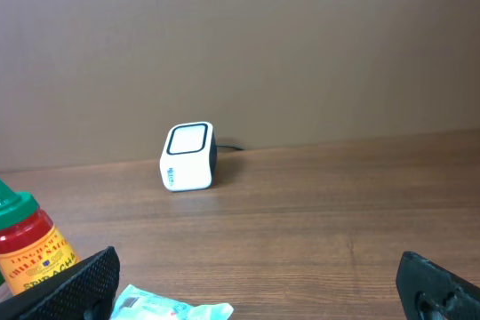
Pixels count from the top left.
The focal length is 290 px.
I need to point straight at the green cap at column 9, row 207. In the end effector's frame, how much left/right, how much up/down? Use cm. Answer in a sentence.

To center the green cap at column 9, row 207 on the tool axis, the gripper moves 19.8cm left and 5.8cm down.

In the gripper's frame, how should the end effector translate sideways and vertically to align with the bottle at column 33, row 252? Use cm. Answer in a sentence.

To center the bottle at column 33, row 252 on the tool axis, the gripper moves 18.7cm left and 9.6cm down.

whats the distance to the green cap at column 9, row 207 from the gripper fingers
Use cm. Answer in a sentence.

The Euclidean distance from the gripper fingertips to the green cap at column 9, row 207 is 23.7cm.

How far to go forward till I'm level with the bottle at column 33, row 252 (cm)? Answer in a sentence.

Along the gripper's pointing direction, the bottle at column 33, row 252 lies ahead of the fingertips by 10.9cm.

